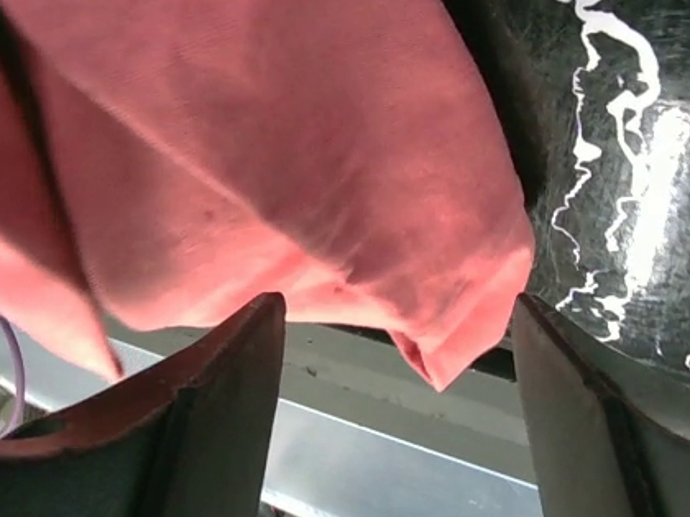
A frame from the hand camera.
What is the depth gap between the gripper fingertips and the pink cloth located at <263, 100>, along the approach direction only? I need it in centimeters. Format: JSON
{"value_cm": 2.4}
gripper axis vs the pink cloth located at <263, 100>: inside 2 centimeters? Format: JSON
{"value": false}
